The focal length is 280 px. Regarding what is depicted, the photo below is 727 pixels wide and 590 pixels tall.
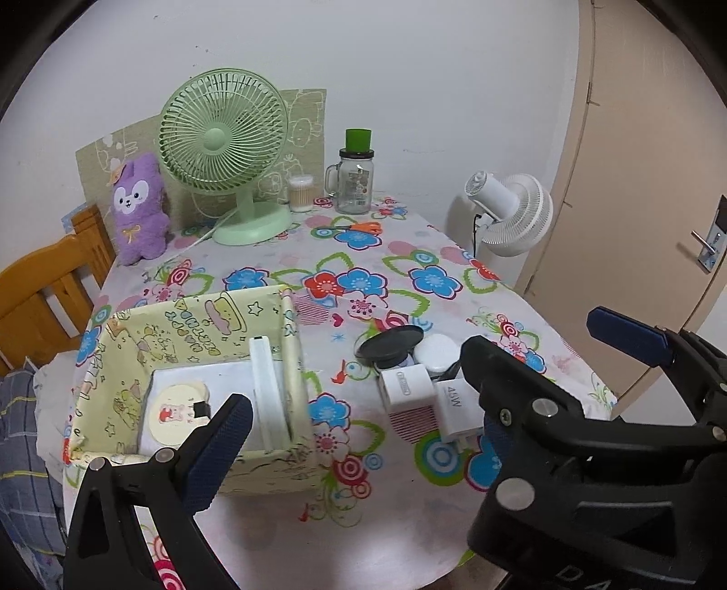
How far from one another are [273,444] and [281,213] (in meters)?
0.470

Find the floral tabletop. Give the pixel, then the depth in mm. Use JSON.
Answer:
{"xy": [408, 276], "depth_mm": 420}

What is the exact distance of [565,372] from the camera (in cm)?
29.8

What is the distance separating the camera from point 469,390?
25.0 cm

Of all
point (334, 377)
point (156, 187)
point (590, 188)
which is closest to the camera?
point (334, 377)

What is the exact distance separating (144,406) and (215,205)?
48.9 centimetres

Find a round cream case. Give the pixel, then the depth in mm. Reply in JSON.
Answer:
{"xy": [179, 410], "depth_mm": 217}

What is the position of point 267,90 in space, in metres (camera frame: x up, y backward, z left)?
(0.321, -0.279, 0.140)

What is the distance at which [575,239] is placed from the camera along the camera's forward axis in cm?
94.9

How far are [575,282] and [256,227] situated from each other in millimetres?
1289

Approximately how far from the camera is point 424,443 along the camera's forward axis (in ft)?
0.777

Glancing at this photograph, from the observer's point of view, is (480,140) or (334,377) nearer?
(334,377)

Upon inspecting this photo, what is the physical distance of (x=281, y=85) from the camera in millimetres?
421

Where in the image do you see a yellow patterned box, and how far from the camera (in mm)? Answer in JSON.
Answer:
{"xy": [290, 345], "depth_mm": 190}

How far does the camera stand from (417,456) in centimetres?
22.7

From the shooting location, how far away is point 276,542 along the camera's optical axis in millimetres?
161

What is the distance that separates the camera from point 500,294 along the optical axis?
15.98 inches

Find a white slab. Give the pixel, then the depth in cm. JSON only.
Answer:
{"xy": [267, 398], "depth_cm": 20.6}

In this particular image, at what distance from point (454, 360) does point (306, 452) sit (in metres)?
0.200

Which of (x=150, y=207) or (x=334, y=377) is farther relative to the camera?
(x=150, y=207)

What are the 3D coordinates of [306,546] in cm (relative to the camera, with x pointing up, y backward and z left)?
(-18.2, -16.2, 4.8)
